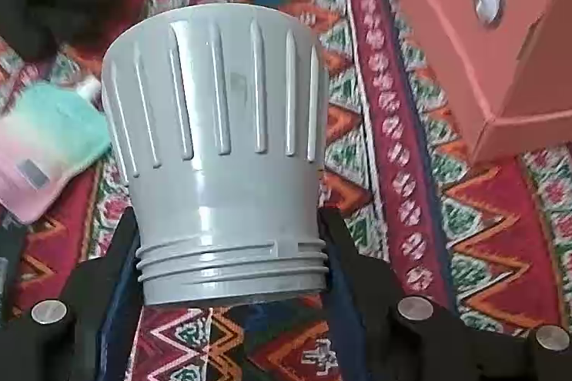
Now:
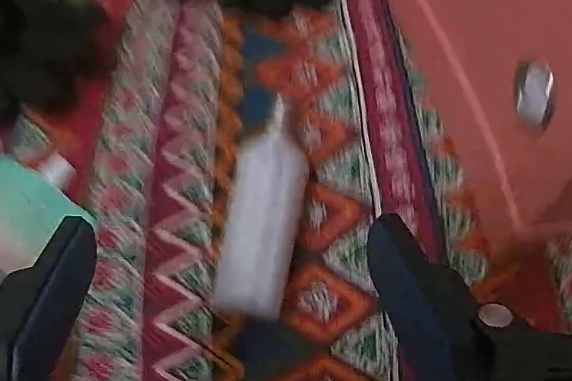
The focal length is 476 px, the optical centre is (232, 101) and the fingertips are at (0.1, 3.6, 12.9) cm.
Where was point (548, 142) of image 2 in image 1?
[502, 29]
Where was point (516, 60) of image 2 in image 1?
out of view
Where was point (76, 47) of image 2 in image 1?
out of view
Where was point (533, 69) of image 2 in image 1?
out of view
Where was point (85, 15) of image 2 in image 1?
out of view
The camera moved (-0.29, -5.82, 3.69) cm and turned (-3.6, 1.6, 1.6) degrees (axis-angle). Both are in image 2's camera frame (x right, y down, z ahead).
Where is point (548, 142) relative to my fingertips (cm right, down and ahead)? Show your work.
In image 1: (502, 29)
Lens distortion: too large to triangulate
Depth ≈ 14.1 cm
Right of the camera ≈ 11.2 cm
Down from the camera ≈ 1.4 cm
Offset = (right, down, depth) - fingertips = (11.2, 1.4, 14.1) - (0.1, 3.6, 12.9) = (11.1, -2.2, 1.2) cm
Is that point where the fingertips would close? no
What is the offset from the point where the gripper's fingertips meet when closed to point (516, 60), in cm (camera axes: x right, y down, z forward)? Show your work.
In image 1: out of view, so can't triangulate
Depth ≈ 15.8 cm
Right of the camera ≈ 10.9 cm
Down from the camera ≈ -1.6 cm
Offset = (right, down, depth) - fingertips = (10.9, -1.6, 15.8) - (0.1, 3.6, 12.9) = (10.8, -5.2, 2.9) cm
Is that point where the fingertips would close? no
